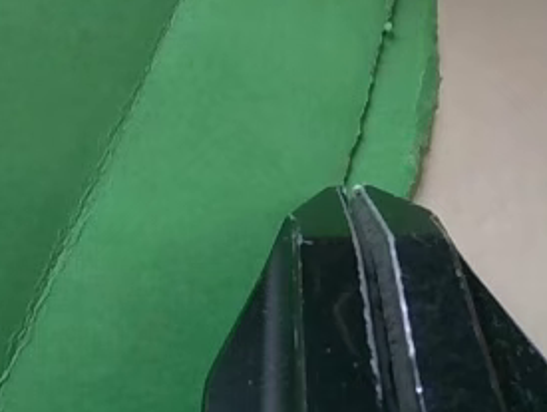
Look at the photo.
how much behind the spot at pixel column 416, row 269 is the sheet at column 48, row 48
Roughly is fine. Tell me briefly. About 29 mm further away.
how much behind the spot at pixel column 374, row 391 is the spot at pixel column 6, row 98
Roughly is fine. Tell me briefly. About 33 mm further away.
how much behind the spot at pixel column 343, row 313 is the spot at pixel column 70, row 194
Roughly is fine. Tell me briefly. About 28 mm further away.
The spot at pixel column 353, row 369 is how far from the camera? Roughly is fine. Answer in a sentence. It's roughly 63 mm from the lens.
